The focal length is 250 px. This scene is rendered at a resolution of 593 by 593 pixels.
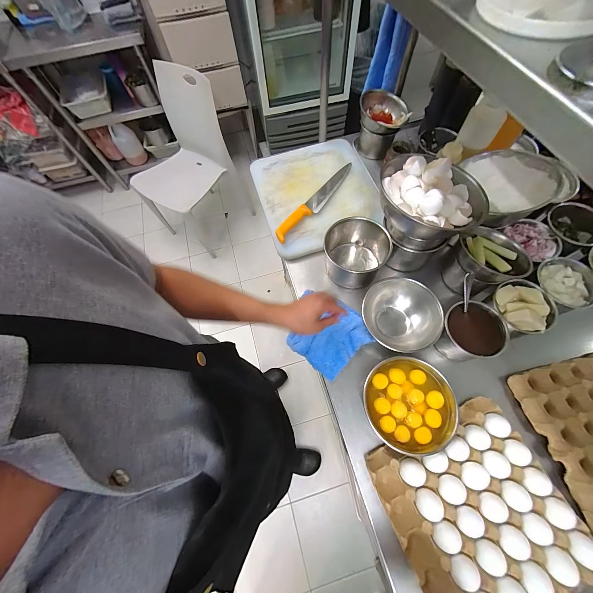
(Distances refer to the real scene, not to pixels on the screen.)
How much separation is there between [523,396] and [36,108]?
274.3 centimetres

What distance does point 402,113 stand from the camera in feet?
2.410

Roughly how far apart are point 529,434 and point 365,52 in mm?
2166

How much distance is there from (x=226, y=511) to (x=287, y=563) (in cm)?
116.9

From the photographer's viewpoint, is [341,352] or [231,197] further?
[231,197]

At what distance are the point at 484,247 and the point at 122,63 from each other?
235.4 centimetres

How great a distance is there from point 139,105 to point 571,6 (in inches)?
88.12

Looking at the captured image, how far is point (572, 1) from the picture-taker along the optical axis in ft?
0.719

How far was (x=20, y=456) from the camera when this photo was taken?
11.2 cm

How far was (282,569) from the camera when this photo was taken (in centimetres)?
103.3

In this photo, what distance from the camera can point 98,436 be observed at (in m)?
0.159

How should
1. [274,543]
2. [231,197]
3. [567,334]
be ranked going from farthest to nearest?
[231,197], [274,543], [567,334]

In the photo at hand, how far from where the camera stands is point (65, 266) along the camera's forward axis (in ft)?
0.563

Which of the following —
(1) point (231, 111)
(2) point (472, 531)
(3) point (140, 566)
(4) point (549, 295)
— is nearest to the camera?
(3) point (140, 566)

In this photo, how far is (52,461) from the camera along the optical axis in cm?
11.9

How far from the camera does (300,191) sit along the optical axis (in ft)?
2.526

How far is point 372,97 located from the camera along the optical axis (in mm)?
756

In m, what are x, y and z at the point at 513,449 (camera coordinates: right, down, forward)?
(0.399, 0.283, 0.464)

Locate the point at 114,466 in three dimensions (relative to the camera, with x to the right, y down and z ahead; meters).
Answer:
(-0.118, 0.110, 0.163)

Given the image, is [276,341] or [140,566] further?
[276,341]

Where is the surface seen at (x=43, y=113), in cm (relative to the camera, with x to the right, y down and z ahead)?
(-161.3, -116.8, 160.8)

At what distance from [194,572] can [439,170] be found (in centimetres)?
67.6
